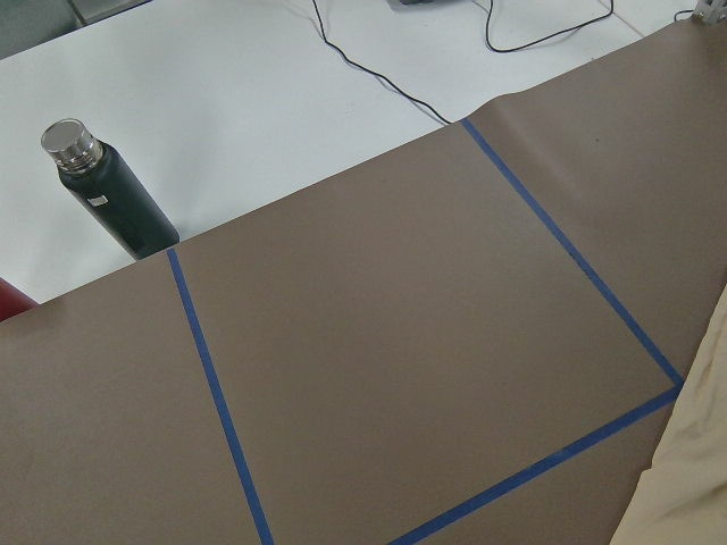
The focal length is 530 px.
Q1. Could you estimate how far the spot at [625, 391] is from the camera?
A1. approximately 19.4 inches

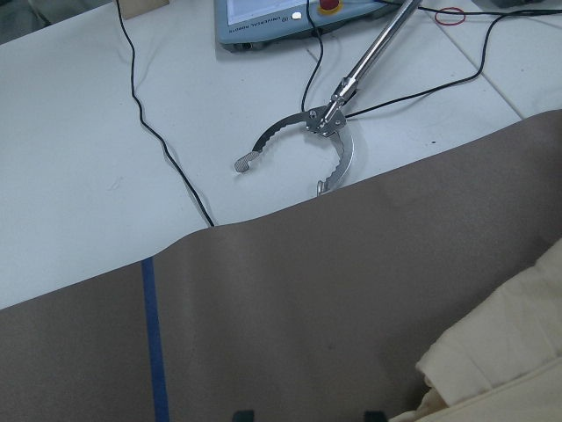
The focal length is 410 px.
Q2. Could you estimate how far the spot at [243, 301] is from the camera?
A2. approximately 11.8 inches

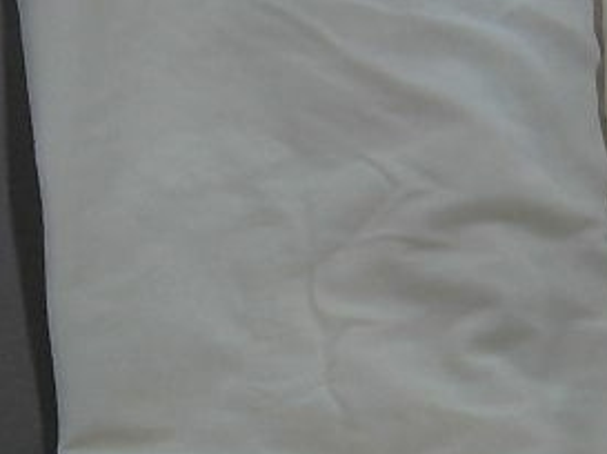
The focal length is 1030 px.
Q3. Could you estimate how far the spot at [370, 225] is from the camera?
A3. approximately 12.5 inches

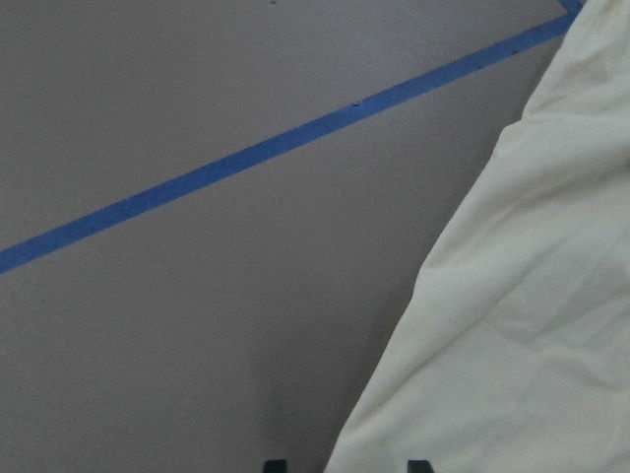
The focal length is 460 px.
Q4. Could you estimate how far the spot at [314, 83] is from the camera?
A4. approximately 8.8 inches

